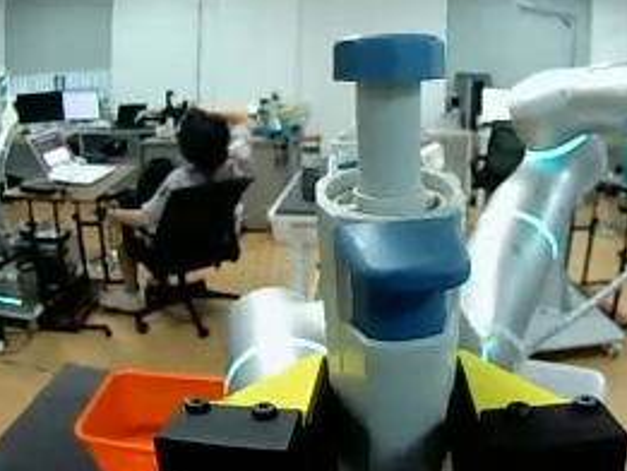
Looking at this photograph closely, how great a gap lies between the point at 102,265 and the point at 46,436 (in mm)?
2768

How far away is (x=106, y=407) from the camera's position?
613 millimetres

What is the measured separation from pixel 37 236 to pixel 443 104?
4.211 metres

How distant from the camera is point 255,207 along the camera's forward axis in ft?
13.556

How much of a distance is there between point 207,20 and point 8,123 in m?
2.957

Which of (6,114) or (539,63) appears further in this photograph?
(539,63)

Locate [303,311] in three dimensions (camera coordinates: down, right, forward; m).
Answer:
(0.068, -0.009, 0.453)

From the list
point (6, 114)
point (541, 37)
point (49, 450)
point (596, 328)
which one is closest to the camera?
point (49, 450)

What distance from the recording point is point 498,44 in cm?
498.2

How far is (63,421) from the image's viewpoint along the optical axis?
663 millimetres

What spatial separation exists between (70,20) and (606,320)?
601.3 centimetres

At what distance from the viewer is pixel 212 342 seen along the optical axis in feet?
8.056

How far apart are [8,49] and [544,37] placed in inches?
254.67

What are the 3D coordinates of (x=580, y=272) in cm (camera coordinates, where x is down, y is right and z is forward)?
(29.4, 178.0, 311.5)

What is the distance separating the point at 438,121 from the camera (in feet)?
17.325

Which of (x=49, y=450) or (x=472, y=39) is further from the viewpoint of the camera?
(x=472, y=39)

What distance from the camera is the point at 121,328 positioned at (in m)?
2.539

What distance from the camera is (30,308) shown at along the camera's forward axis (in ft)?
7.824

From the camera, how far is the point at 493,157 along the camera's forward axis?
12.874 feet

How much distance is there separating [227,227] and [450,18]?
382.8 cm

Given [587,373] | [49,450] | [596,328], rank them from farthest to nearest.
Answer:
[596,328] → [587,373] → [49,450]

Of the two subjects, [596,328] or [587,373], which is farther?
[596,328]

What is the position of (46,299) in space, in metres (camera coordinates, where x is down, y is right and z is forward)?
(0.385, -1.472, 2.530)
